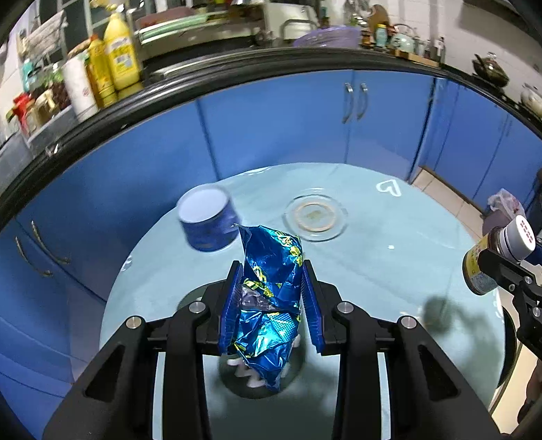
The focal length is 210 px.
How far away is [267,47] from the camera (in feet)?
1.980

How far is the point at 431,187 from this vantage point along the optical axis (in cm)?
115.7

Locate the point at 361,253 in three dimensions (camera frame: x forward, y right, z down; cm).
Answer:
(24.0, 10.9, 4.1)

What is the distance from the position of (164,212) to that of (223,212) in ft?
0.546

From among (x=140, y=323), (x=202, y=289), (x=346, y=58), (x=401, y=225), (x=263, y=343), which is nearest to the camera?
(x=140, y=323)

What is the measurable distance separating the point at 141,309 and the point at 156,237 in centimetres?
11.7

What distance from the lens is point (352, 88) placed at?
41.7 cm

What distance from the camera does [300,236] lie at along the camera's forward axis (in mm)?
266

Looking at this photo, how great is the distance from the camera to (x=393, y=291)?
7.90 inches

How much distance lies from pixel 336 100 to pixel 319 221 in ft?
1.034

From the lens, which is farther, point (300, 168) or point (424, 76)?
point (424, 76)

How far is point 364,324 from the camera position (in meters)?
0.065

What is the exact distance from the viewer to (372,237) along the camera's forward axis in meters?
0.254

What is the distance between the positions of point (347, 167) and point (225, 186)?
8.58 inches

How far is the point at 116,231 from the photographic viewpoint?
299 millimetres

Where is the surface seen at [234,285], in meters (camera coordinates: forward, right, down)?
(0.091, -0.016, 0.029)

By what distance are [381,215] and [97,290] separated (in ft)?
1.827

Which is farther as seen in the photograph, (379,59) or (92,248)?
(379,59)

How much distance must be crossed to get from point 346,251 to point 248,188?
0.183m

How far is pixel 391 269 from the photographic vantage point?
8.67 inches

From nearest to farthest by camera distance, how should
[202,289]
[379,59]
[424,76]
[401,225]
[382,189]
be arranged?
1. [202,289]
2. [401,225]
3. [382,189]
4. [379,59]
5. [424,76]

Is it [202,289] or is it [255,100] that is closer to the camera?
[202,289]

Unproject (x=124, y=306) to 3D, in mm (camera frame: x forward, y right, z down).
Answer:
(212, -189, 112)
